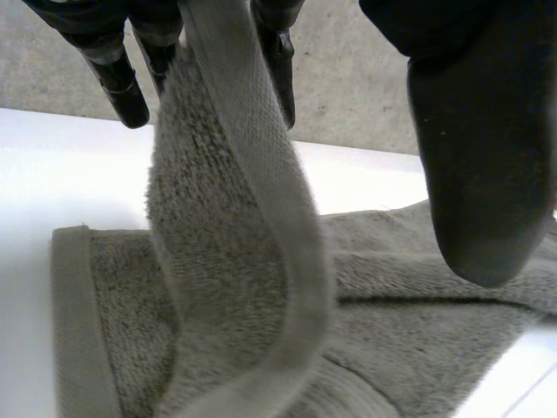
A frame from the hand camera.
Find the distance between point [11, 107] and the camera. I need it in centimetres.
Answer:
about 44.0cm
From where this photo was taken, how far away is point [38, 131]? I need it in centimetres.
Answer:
about 40.5cm
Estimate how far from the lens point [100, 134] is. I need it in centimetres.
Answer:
about 44.6cm
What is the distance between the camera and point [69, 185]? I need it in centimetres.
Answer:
about 30.9cm
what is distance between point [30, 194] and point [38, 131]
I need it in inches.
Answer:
about 6.7in
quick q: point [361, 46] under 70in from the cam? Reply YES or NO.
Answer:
YES
